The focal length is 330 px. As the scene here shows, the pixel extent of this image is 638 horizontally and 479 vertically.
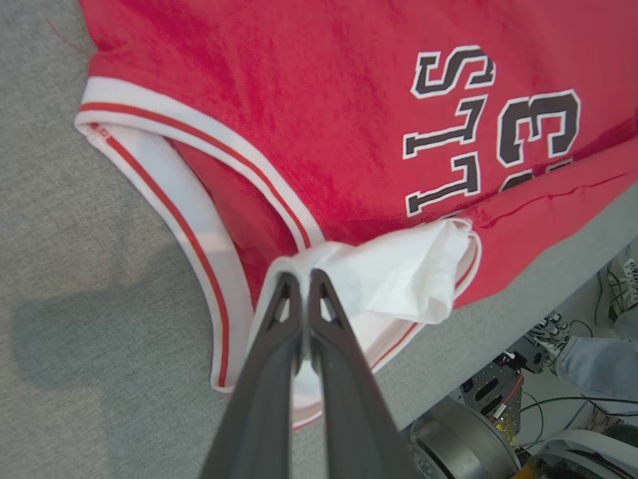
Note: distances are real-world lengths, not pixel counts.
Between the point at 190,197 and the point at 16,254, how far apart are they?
0.259 feet

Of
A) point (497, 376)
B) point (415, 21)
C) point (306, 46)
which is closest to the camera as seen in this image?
point (306, 46)

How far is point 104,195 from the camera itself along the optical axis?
0.484ft

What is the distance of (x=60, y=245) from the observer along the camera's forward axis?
5.61 inches

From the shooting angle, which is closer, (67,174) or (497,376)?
(67,174)

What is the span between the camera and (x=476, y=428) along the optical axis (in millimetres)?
417

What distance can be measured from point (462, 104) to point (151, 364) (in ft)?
0.78

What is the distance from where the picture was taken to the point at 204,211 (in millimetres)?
160

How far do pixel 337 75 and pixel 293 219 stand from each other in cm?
7.9

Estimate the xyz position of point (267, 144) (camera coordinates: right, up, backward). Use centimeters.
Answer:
(-2.5, 4.7, -16.1)

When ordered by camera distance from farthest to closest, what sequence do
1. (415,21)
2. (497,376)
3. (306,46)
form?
(497,376) > (415,21) > (306,46)

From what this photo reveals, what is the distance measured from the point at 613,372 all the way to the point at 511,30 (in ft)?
2.82

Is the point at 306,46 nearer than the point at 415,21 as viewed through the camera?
Yes

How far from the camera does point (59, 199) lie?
5.53 inches

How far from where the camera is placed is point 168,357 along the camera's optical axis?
0.17m

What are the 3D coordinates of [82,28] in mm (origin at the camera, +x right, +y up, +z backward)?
(-103, 92, -138)

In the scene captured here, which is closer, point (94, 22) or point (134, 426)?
point (94, 22)

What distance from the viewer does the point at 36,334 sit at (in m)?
0.14

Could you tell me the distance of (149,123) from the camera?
13.6 centimetres

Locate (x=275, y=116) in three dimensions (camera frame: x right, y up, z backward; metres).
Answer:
(-0.021, 0.060, -0.162)

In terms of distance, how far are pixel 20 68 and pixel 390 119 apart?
0.575ft

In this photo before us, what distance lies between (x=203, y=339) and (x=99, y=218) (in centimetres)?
8.0

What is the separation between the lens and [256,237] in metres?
0.17
